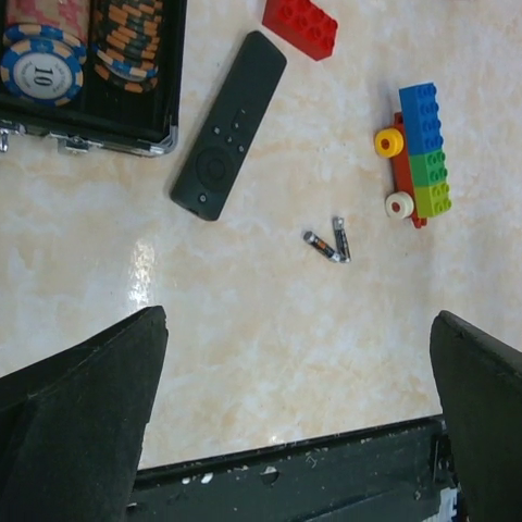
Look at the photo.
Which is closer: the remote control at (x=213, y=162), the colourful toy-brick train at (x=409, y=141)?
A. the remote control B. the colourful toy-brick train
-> A
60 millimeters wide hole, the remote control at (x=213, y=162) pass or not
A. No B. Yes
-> B
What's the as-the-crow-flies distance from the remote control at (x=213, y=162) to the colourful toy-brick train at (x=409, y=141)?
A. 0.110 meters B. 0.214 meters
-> B
